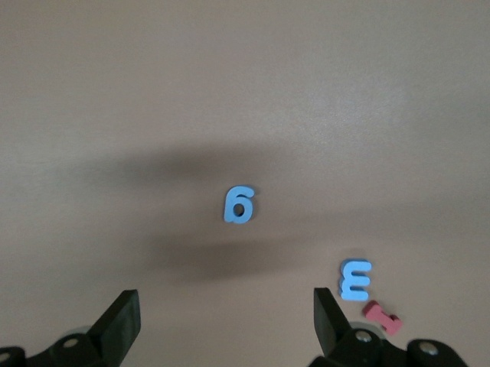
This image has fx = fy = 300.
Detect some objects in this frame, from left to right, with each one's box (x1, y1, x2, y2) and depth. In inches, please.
1. blue letter E: [224, 186, 255, 224], 10.3 in
2. blue letter E: [339, 258, 372, 301], 10.4 in
3. red bone-shaped piece: [363, 300, 403, 335], 10.6 in

